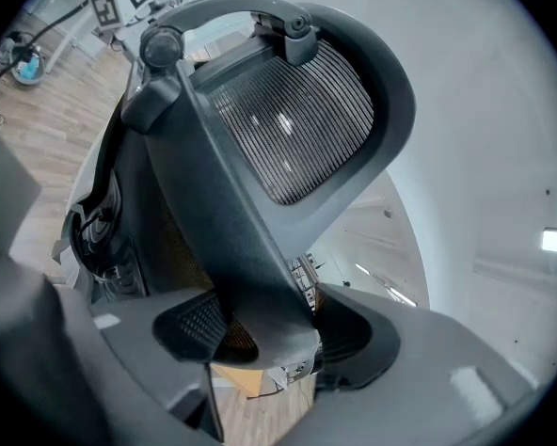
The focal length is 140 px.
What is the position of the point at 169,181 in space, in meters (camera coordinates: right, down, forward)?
(-0.059, -0.022, 0.064)

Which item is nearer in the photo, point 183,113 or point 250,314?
point 183,113

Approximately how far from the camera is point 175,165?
6.2 cm

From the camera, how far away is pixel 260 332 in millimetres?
81

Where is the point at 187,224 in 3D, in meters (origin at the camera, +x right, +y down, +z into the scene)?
(-0.049, 0.001, 0.069)

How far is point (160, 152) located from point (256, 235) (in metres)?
0.07

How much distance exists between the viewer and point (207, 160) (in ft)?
0.20

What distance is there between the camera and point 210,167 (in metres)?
0.06

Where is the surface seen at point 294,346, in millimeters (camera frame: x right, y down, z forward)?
(12, 86, 82)

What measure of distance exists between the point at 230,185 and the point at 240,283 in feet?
0.17

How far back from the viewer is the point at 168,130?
5.8 cm

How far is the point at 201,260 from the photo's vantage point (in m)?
0.07

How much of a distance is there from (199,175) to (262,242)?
0.05 meters

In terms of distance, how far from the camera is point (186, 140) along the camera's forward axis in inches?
2.33

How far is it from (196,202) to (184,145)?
32mm

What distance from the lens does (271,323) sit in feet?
0.26

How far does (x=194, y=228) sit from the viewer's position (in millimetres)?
69

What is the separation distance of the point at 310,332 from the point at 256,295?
4.6 centimetres
